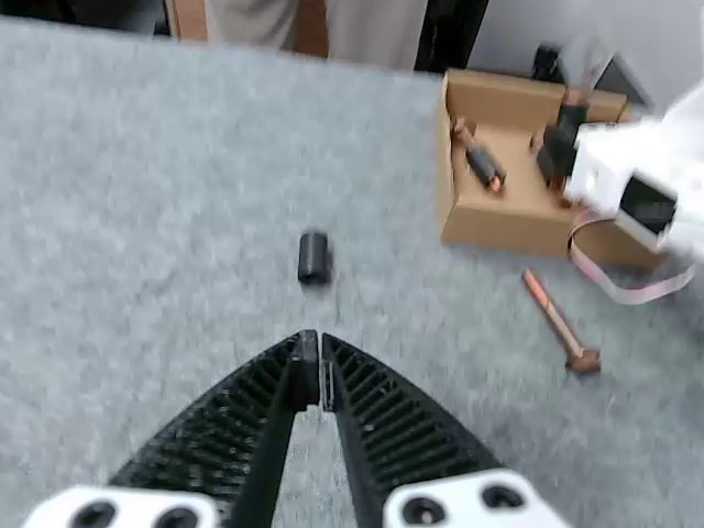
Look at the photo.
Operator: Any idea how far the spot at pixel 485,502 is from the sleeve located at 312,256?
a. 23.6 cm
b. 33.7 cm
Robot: a. 23.6 cm
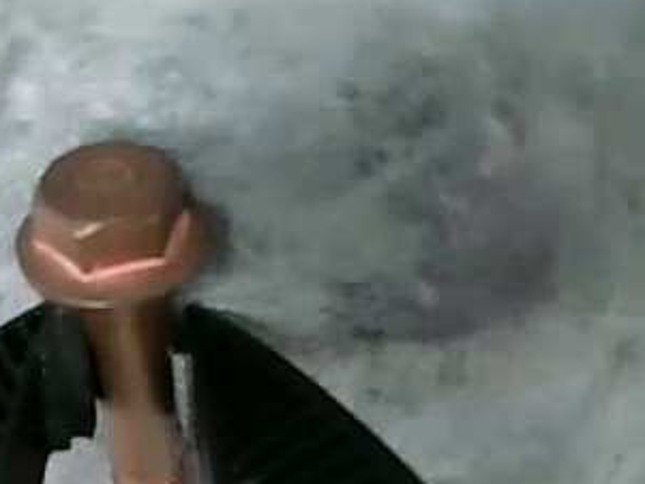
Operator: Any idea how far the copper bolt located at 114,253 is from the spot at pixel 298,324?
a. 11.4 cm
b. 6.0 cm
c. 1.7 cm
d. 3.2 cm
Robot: d. 3.2 cm
